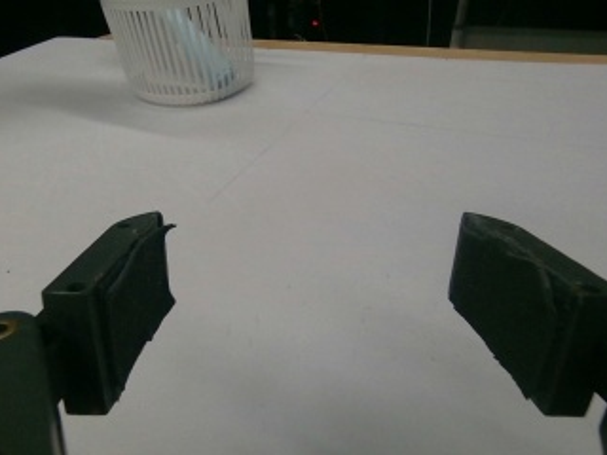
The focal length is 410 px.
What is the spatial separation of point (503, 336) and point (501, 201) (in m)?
0.160

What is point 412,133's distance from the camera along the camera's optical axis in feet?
0.952

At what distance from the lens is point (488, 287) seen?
8.9 cm

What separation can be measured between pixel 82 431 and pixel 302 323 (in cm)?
9.1

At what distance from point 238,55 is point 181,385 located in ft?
0.951

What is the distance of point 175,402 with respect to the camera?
148mm

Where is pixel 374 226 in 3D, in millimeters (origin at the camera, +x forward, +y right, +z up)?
(218, 37, 1)

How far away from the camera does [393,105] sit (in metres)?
0.329

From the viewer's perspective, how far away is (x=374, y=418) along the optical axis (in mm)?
142

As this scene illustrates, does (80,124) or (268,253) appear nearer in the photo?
(268,253)

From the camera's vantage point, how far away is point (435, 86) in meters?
0.353

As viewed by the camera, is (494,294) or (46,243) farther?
(46,243)

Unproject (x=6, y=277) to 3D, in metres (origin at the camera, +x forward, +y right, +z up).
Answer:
(0.202, -0.153, -0.026)

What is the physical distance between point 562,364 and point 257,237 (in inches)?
6.32

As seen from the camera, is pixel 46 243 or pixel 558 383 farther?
pixel 46 243

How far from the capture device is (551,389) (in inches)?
2.95

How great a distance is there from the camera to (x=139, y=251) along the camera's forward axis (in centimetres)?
8.0
